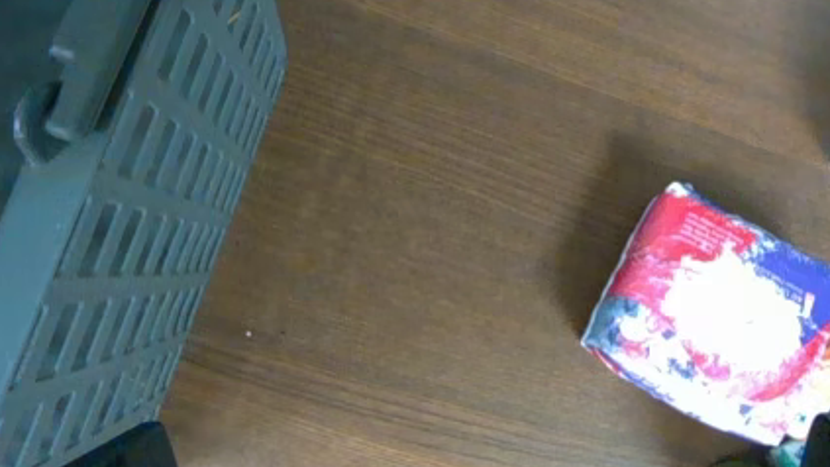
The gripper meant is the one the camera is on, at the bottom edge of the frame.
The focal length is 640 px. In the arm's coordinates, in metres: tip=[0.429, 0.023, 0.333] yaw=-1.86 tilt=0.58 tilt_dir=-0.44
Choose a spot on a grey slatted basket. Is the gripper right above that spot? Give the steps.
Grey slatted basket: at (136, 130)
Spot straight below the gripper: (442, 337)
Offset right in the picture ≈ -0.112 m
Offset up in the picture ≈ 0.081 m
Picture right, in the arm's axes = (cos(yaw), sin(yaw)) = (cos(-1.86), sin(-1.86)) = (-0.285, -0.958)
Picture up, in the arm's axes = (-sin(yaw), cos(yaw)) = (0.958, -0.285)
Move = offset right × picture right + offset up × picture up = -0.112 × (-0.285, -0.958) + 0.081 × (0.958, -0.285) = (0.110, 0.084) m
Target = tip + move = (0.429, 0.023) + (0.110, 0.084) = (0.539, 0.107) m
Distance to move = √(0.110² + 0.084²) = 0.138 m
Lined up (within 0.02 m)? 0.138 ≥ 0.02, so no
